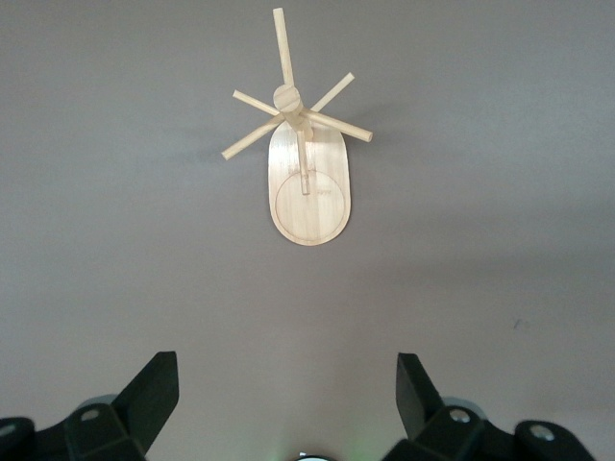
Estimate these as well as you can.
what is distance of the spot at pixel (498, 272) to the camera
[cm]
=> 64.3 cm
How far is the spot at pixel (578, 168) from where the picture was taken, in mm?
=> 613 mm
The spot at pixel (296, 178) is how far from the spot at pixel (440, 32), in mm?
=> 328 mm
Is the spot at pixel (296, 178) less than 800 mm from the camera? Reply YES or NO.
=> YES
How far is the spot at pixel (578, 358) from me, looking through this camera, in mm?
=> 659 mm
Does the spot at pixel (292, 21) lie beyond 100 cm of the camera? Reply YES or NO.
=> NO
